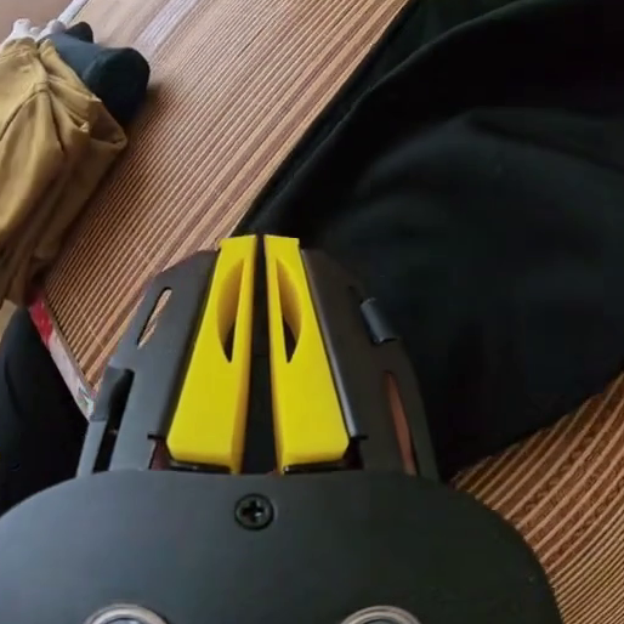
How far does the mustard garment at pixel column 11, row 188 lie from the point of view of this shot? About 250 mm.
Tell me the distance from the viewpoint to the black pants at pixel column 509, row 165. About 185 mm.
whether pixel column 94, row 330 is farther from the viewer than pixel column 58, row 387 No.
